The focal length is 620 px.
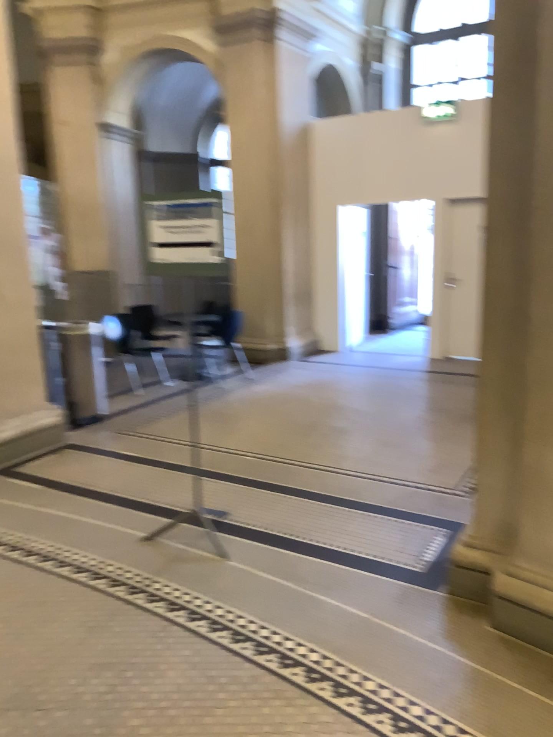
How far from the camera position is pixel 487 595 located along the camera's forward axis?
8.32 ft

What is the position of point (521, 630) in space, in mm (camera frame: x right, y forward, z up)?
(951, 2383, -1044)

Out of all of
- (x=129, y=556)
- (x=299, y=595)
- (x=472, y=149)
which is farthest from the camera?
(x=129, y=556)

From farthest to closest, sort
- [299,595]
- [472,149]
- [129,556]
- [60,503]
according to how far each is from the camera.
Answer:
1. [60,503]
2. [129,556]
3. [299,595]
4. [472,149]

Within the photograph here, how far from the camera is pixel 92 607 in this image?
2707mm

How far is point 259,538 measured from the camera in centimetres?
329

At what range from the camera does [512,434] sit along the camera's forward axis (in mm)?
2557

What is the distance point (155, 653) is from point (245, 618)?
39cm

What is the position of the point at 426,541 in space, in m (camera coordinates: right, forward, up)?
(0.78, 3.19, -0.94)

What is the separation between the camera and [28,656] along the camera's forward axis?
7.87 ft

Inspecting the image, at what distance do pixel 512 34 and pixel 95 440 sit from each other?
4000 millimetres

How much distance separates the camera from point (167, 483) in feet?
13.4

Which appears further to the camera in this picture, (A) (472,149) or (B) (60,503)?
(B) (60,503)

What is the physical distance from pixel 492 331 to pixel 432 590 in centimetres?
119

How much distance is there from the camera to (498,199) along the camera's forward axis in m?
2.41

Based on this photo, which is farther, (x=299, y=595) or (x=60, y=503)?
(x=60, y=503)

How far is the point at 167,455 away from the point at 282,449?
34.1 inches

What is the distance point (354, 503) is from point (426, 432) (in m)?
1.40

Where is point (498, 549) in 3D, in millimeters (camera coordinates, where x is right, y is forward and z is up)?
(963, 2664, -819)

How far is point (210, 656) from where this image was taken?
2.36 metres

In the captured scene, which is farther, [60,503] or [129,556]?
[60,503]

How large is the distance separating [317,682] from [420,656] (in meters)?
0.41

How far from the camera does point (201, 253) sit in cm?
306
